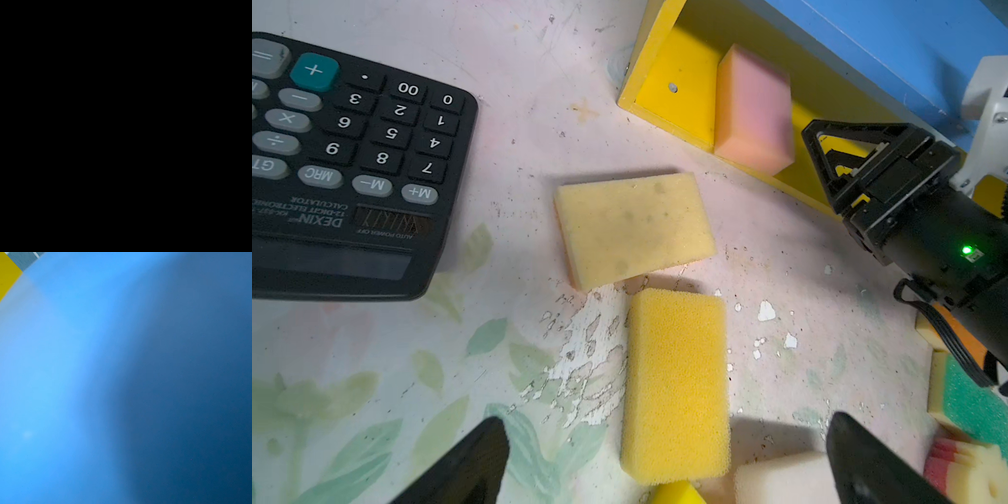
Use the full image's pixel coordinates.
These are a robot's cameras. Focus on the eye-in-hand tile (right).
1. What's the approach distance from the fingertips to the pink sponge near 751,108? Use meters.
0.253
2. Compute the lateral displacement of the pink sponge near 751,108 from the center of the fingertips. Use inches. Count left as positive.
-3.3
